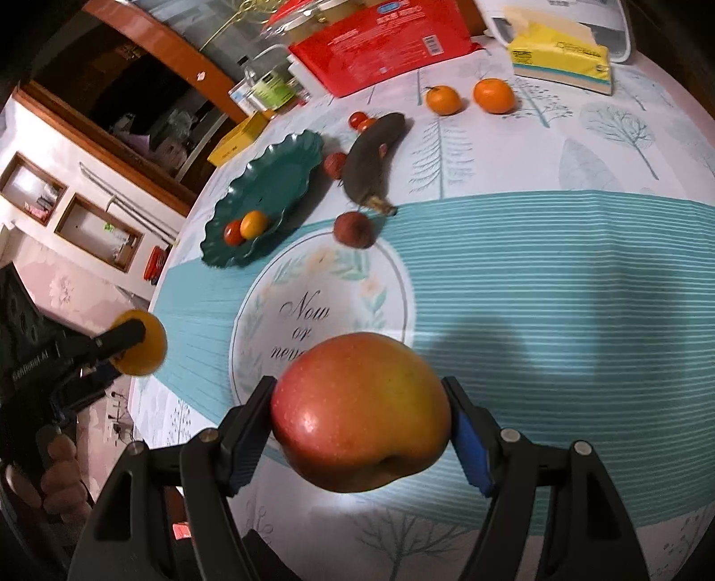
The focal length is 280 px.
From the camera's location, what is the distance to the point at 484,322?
0.501ft

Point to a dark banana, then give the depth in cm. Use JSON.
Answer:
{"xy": [370, 161], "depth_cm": 23.2}

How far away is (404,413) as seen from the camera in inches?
3.17

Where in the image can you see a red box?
[384, 40]

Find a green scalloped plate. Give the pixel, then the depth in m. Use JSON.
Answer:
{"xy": [277, 178], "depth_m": 0.357}

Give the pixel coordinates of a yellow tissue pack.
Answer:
(560, 56)

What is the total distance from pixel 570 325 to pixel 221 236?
0.43 metres

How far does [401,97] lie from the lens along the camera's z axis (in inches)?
11.81

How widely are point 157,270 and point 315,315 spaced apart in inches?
56.51

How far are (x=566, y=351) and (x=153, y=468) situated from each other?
0.19m

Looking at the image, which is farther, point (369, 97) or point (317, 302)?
point (369, 97)

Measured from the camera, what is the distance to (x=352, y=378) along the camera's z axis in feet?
0.28

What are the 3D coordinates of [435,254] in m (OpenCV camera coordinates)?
(0.055, -0.038, 0.188)

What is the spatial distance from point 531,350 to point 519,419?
0.04 m

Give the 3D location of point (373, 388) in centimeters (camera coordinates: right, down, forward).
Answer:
(0.5, 2.5, 8.3)

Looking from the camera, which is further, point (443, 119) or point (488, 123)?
point (443, 119)

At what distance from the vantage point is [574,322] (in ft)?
0.40

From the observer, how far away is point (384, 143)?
0.795ft

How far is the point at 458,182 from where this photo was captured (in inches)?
7.85

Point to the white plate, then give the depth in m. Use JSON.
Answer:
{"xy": [277, 286], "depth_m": 0.265}

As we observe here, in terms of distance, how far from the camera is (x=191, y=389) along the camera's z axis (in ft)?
0.96

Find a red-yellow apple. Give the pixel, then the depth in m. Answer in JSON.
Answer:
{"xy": [359, 410], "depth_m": 0.079}

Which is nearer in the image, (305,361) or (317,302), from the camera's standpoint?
(305,361)
